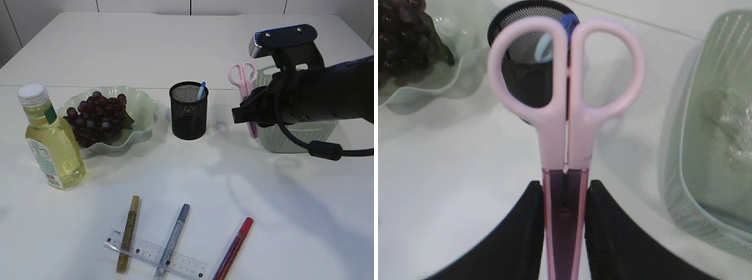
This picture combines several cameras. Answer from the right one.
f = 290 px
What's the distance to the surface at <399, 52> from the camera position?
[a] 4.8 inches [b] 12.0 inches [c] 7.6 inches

b

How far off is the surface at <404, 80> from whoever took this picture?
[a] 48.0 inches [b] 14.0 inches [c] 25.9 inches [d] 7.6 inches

b

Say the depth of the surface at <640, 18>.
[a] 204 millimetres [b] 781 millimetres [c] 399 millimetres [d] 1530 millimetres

c

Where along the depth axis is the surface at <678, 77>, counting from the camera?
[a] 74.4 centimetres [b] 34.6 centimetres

b

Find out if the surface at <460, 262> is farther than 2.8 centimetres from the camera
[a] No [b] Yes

b

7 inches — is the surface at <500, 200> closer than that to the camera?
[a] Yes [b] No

b

